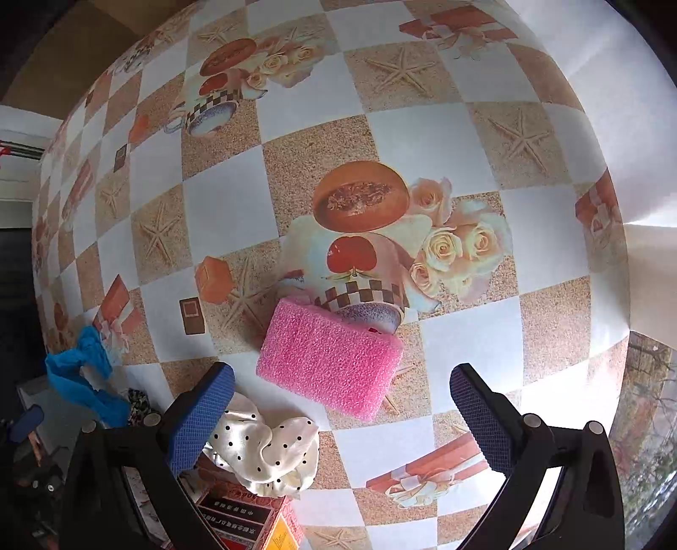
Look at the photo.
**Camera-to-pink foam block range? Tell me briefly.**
The pink foam block sits about 4.9 inches away.

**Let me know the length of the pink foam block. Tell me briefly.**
Roughly 2.7 inches at its longest.

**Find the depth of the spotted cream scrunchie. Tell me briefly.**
Roughly 4.7 inches.

